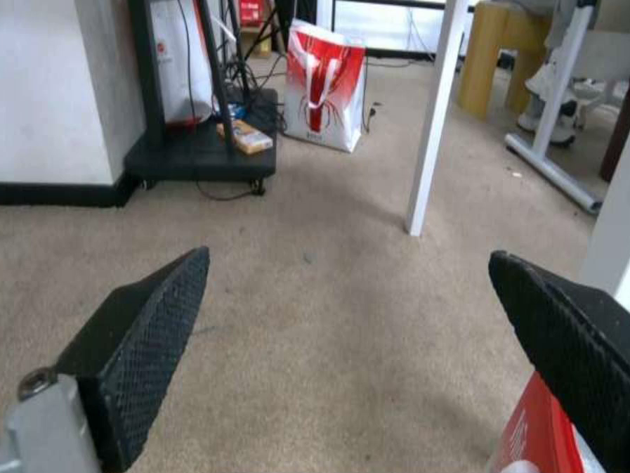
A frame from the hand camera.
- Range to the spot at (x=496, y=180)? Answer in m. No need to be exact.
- 1.22 metres, roughly.
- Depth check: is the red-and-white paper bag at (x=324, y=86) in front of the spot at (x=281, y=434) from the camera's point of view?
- no
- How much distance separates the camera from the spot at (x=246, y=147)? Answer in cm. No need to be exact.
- Its depth is about 102 centimetres.
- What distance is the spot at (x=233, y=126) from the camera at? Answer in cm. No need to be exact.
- It's 110 centimetres away.
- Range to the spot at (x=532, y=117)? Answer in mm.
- Approximately 1662 millimetres.
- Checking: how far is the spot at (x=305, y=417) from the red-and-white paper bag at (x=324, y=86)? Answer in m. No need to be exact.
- Somewhere around 0.94 metres.
